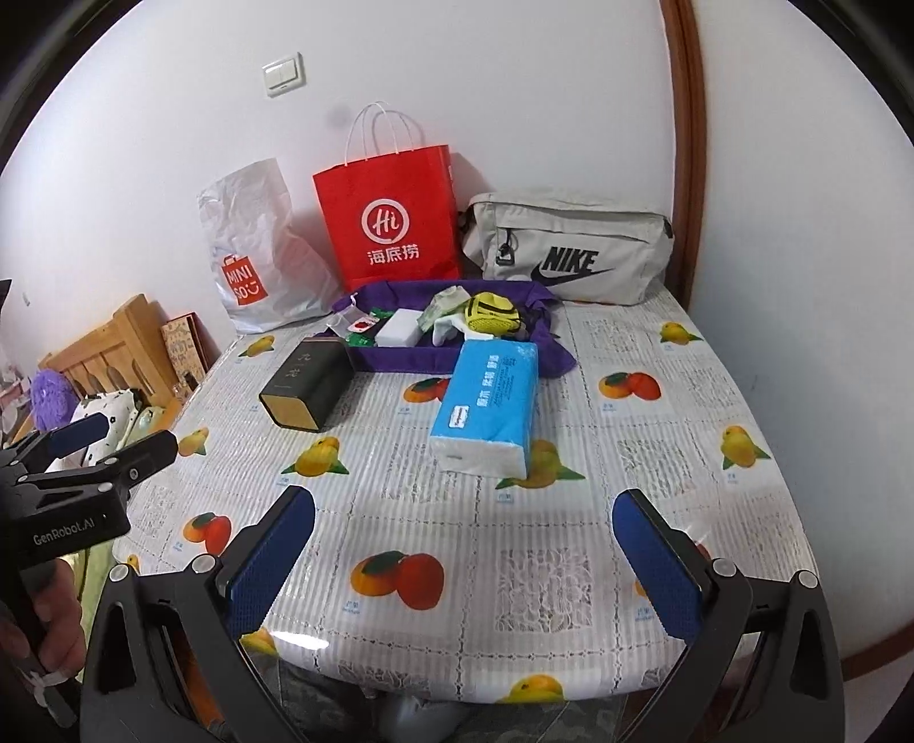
- If both sat the same distance from one lamp, which of the white sponge block at (398, 327) or the white Miniso bag at (257, 251) would cast the smaller shadow?
= the white sponge block
- Assuming identical actual sizes, which would cover more pixels: the grey Nike pouch or the blue tissue pack?
= the blue tissue pack
- To drag a cursor across this photo from the white sponge block at (398, 327) to the grey Nike pouch, which way would you move the mouse, left or right?
= right
- Which horizontal direction in the camera image points from the white sponge block at (398, 327) toward the grey Nike pouch: left or right?
= right
